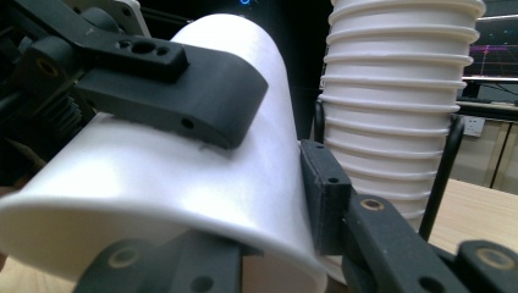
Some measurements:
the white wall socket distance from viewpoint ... 126.5 cm
